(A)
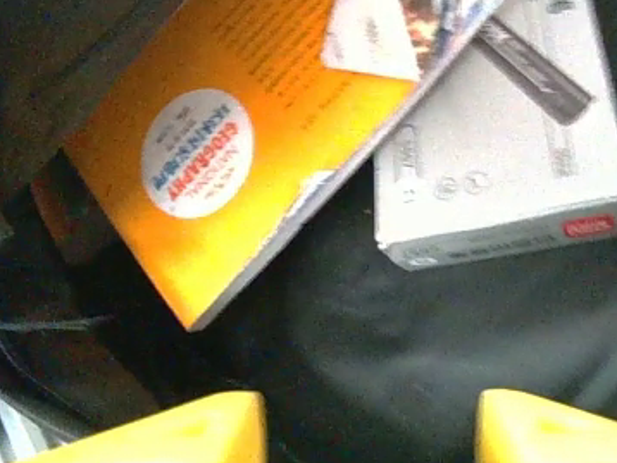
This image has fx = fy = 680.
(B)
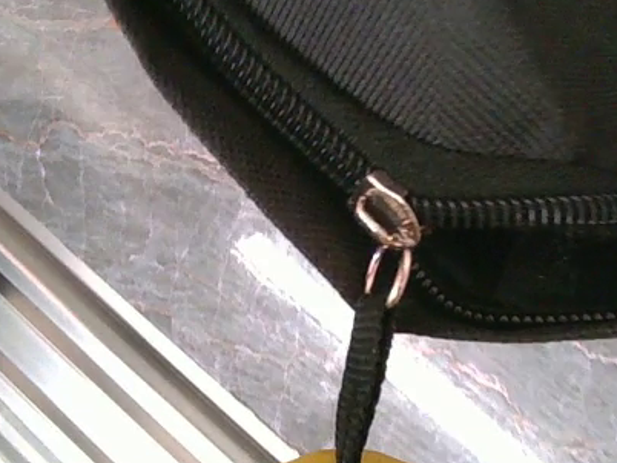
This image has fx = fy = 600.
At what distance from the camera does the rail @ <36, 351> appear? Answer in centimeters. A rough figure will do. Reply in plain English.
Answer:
I'd estimate 26 cm.
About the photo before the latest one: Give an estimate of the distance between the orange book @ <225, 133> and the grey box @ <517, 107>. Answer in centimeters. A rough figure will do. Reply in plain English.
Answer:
Estimated: 11 cm.
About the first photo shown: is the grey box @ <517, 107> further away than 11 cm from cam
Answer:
Yep
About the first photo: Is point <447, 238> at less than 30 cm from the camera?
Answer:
Yep
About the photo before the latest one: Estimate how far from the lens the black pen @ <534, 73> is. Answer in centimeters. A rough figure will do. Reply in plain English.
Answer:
Its depth is about 22 cm.
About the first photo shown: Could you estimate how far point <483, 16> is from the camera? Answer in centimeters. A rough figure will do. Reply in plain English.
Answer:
About 21 cm from the camera.
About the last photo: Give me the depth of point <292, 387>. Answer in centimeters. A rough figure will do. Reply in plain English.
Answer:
Roughly 22 cm from the viewpoint.
